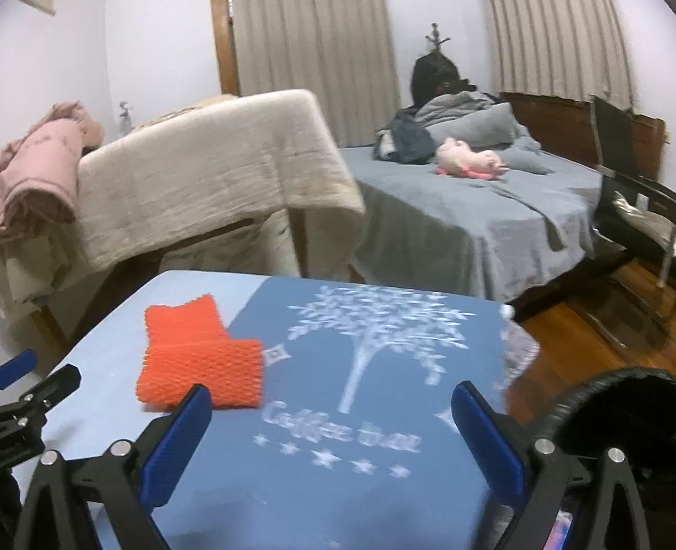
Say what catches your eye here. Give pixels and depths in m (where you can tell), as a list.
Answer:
- wooden floor [597, 333]
- grey bed [476, 197]: 0.823 m
- black chair [645, 207]
- black-lined trash bin [645, 420]

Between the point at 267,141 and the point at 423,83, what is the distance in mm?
2676

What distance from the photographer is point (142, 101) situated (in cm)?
173.9

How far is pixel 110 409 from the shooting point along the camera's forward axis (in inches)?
9.19

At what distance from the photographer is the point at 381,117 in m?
2.566

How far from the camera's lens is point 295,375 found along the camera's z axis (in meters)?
0.270

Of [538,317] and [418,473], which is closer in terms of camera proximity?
[418,473]

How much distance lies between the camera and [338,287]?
38.9 cm

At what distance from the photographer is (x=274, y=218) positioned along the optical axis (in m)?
2.152

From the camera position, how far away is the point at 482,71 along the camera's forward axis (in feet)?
7.841

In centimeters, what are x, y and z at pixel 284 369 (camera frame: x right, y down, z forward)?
(-5.2, 9.3, 27.9)

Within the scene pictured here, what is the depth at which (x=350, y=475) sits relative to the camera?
178mm

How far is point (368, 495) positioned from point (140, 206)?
663 millimetres

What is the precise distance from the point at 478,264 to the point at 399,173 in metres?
0.688

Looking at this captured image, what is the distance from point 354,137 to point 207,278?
2.499m

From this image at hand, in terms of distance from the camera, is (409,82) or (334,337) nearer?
(334,337)

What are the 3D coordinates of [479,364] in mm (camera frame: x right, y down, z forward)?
(137, 83, 254)

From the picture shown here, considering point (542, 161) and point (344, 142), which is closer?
point (542, 161)
